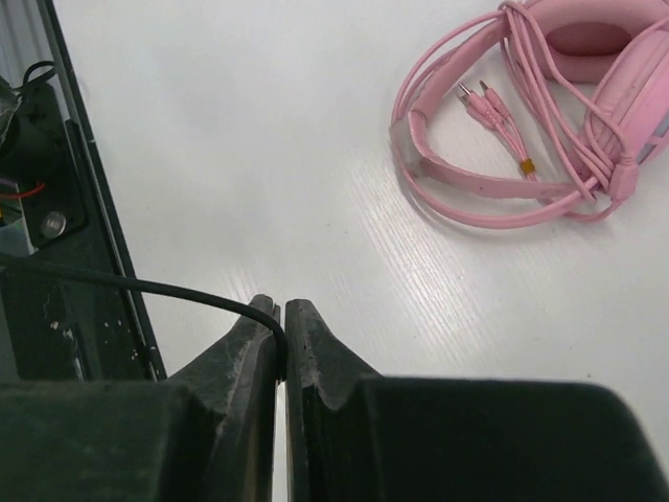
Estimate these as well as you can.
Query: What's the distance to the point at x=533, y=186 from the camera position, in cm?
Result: roughly 34.9 cm
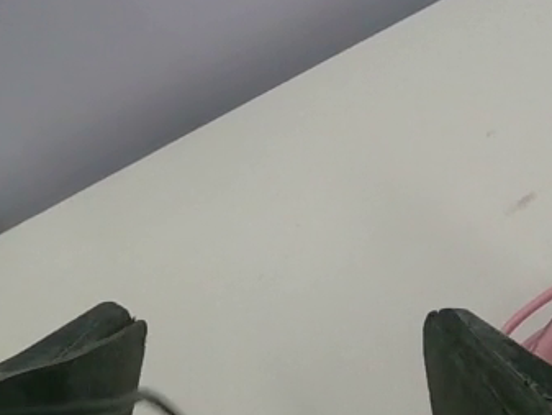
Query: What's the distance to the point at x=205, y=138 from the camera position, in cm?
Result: roughly 61.9 cm
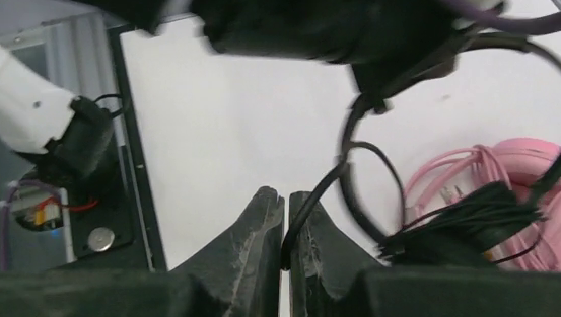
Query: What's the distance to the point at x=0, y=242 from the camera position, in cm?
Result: roughly 53.3 cm
